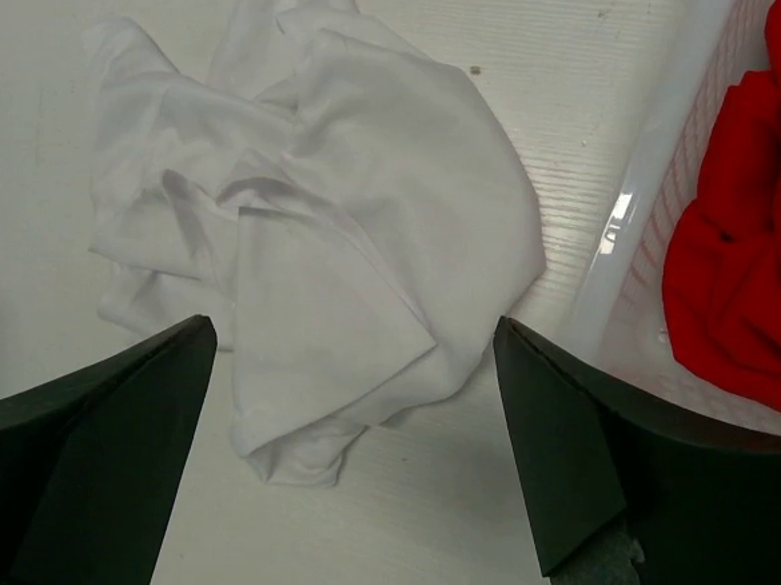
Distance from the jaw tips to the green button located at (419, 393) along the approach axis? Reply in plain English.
I don't see a green button.
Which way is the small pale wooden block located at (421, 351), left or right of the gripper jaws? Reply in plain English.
I can't tell, because I don't see any small pale wooden block.
Looking down the gripper's axis, how far ahead of the tips is the basket located at (642, 211)? Reply in plain English.
The basket located at (642, 211): 1.9 inches.
